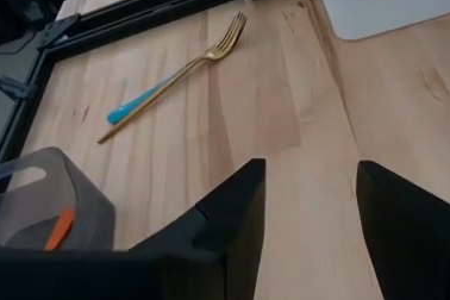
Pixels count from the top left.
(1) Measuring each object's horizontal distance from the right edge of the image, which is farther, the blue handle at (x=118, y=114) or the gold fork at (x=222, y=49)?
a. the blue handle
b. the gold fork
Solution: a
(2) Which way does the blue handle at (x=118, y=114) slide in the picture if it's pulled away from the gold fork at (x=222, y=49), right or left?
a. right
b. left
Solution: b
